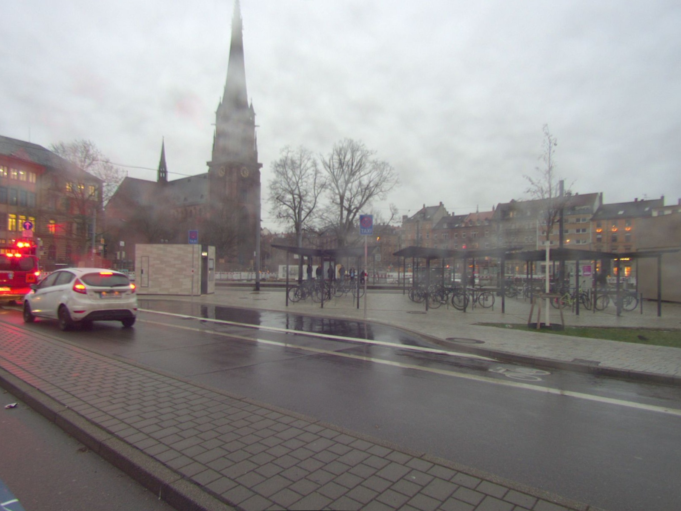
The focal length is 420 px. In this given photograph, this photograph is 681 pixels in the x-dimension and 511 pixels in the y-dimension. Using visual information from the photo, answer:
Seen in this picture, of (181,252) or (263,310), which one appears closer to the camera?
(263,310)

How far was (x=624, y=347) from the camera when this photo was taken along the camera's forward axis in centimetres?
909

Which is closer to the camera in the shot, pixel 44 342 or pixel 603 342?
pixel 44 342

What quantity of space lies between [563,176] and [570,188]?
0.39m

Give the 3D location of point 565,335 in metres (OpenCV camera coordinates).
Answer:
(5.72, 1.97, 11.28)

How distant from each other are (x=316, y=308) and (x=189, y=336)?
8.67 metres

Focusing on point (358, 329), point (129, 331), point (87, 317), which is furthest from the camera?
point (358, 329)

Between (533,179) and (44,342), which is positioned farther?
(533,179)

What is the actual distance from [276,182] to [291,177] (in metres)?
3.37

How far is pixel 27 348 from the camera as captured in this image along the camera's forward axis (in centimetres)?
664

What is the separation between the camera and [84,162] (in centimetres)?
6121

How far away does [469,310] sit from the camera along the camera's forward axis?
1840cm

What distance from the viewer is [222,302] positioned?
19.6 meters

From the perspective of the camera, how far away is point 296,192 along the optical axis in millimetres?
63395

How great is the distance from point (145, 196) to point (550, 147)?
72.6m

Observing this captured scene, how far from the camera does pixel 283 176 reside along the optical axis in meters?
64.4

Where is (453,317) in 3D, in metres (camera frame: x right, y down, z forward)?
(4.05, 2.18, 15.60)

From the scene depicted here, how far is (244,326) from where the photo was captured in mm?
11549

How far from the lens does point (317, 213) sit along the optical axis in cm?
6493

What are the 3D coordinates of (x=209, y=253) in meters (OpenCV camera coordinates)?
(-7.70, -0.15, 24.32)

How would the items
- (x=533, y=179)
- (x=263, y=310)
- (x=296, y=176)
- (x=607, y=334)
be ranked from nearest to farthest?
(x=607, y=334) < (x=533, y=179) < (x=263, y=310) < (x=296, y=176)

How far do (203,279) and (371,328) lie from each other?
50.8ft

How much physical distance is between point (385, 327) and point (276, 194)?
5240 centimetres
